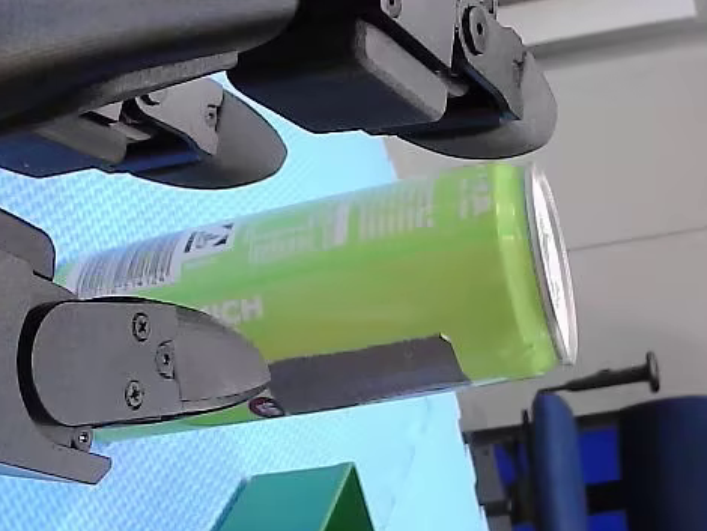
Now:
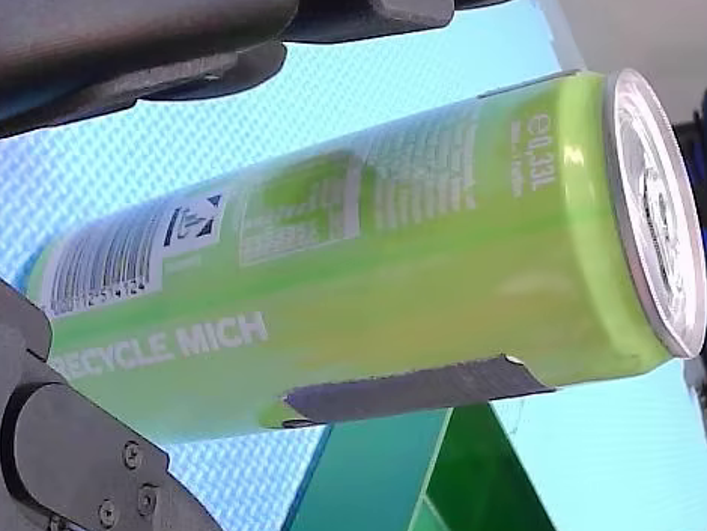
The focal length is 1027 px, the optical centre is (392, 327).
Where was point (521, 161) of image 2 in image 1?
[467, 199]
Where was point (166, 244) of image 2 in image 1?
[186, 251]
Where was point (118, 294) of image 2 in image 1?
[139, 284]
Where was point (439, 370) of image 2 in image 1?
[389, 347]
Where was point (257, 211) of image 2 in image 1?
[265, 230]
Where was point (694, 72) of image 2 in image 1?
hidden
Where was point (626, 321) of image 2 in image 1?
[530, 310]
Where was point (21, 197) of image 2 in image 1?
[52, 221]
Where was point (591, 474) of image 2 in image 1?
out of view
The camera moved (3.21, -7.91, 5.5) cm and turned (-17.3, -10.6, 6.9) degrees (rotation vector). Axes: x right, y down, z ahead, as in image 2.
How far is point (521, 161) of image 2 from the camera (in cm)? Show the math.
Match in image 1: (467, 199)
Lens distortion: small
With the camera's turn undone = (467, 199) rotated by (17.3, 10.6, -6.9) degrees = (642, -171)
Disparity in y = -171 − 161 = -332 px
Pixels from centre = -171 − 327 = -498 px
Depth = (focal length × move down − pixels from centre × move ahead) / disparity = (1027 × (-7.91) − (-498) × 5.5) / (-332) = (-8123.57 − (-2739)) / (-332) = -5384.57 / (-332) = 16.2 cm
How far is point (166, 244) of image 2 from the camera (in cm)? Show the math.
Match in image 1: (186, 251)
Lens distortion: small
With the camera's turn undone = (186, 251) rotated by (17.3, 10.6, -6.9) degrees = (345, -57)
Disparity in y = -57 − 244 = -301 px
Pixels from centre = -57 − 327 = -384 px
Depth = (focal length × move down − pixels from centre × move ahead) / disparity = (1027 × (-7.91) − (-384) × 5.5) / (-301) = (-8123.57 − (-2112)) / (-301) = -6011.57 / (-301) = 20.0 cm
